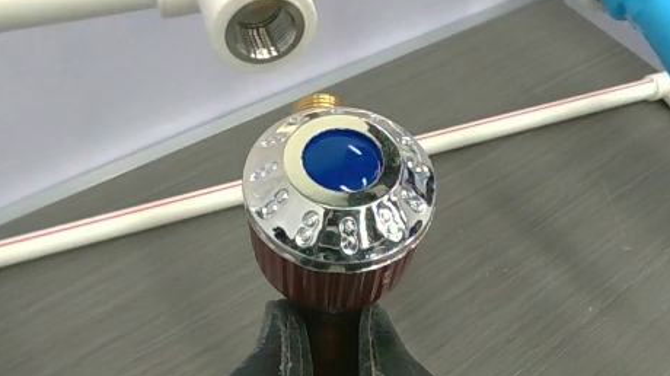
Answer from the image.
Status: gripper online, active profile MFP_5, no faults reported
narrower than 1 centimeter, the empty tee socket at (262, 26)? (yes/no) no
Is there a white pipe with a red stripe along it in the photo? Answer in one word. Yes
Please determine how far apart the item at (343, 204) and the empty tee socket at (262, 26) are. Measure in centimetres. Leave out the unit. 12.2
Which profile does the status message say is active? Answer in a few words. MFP_5
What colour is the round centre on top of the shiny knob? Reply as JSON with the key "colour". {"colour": "blue"}
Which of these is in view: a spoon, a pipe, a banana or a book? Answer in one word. Pipe
